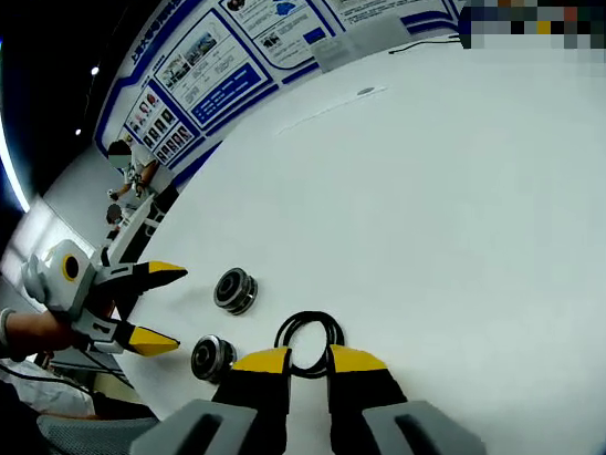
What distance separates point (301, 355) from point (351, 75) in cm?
74.0

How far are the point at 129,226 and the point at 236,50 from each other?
6.179ft

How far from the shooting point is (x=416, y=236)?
153mm

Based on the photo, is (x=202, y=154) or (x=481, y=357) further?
(x=202, y=154)

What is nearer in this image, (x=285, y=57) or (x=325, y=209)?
(x=325, y=209)

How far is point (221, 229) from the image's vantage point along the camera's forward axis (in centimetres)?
34.1

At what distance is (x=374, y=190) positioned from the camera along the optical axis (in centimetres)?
21.0

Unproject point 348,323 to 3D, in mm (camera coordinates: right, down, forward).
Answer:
(29, 61, 139)

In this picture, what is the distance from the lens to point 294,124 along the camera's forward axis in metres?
0.507

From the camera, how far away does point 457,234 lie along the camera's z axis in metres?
0.134

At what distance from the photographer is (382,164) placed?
0.230 m

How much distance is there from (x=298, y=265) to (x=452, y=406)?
16.0 cm

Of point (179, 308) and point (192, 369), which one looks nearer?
point (192, 369)

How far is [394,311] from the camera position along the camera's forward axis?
128 millimetres

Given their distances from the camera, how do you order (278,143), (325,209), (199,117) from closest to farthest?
1. (325,209)
2. (278,143)
3. (199,117)

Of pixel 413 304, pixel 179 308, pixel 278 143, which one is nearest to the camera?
pixel 413 304

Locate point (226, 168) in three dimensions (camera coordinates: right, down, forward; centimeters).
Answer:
(-20.2, -15.5, 58.1)

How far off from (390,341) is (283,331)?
0.079 m

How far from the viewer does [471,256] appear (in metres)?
0.118

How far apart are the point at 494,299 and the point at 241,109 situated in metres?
2.661

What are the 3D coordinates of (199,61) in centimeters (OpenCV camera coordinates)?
(-108.5, -174.4, 182.6)

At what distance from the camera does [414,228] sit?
15.8 centimetres

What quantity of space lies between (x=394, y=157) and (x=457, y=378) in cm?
20.8
